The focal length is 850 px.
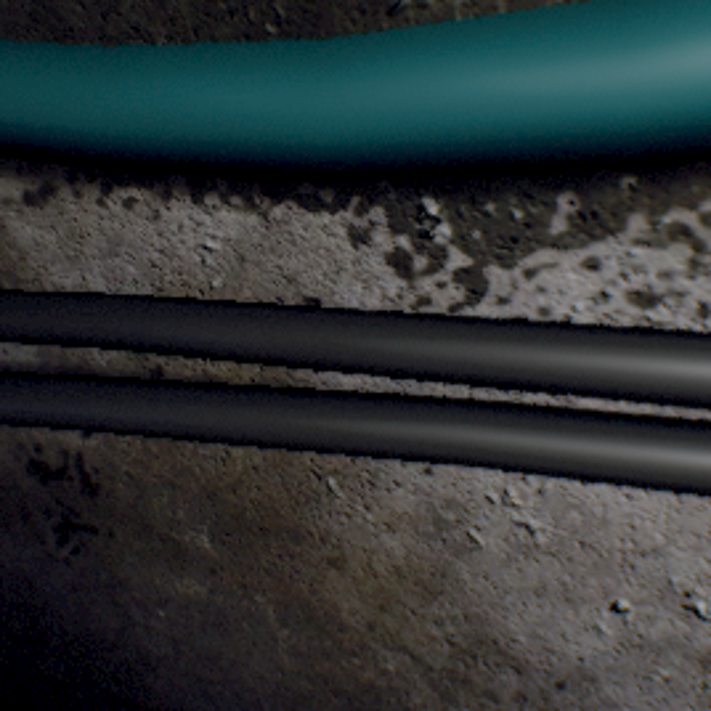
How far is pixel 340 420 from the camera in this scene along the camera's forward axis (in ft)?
2.97

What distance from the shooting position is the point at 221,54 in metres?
0.70

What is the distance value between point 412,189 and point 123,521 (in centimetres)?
76

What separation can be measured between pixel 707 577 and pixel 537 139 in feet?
1.95

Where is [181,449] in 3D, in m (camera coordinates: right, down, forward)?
(-0.25, 0.13, 1.19)

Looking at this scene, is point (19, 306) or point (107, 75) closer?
point (107, 75)

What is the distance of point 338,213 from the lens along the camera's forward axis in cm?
90

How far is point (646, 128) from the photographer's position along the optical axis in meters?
0.61

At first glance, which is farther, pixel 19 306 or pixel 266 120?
pixel 19 306

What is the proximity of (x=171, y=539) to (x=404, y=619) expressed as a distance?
14.3 inches

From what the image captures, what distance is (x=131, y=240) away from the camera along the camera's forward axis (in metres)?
1.01

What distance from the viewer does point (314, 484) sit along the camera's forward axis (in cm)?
114

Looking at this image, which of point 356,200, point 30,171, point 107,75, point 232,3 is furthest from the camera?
point 30,171

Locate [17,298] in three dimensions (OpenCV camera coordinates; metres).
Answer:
(-0.42, -0.07, 1.01)

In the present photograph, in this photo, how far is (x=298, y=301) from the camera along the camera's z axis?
0.98 metres

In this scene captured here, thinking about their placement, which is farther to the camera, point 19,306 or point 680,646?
point 680,646

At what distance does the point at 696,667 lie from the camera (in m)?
1.09

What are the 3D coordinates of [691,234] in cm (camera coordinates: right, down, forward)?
(29, -11, 80)

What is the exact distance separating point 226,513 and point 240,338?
1.34 ft

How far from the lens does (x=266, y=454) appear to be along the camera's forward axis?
1.14 meters

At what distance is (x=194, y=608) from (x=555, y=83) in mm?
1059

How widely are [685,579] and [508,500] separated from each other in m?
0.20

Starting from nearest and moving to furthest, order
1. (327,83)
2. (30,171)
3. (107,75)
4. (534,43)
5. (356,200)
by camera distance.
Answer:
(534,43)
(327,83)
(107,75)
(356,200)
(30,171)
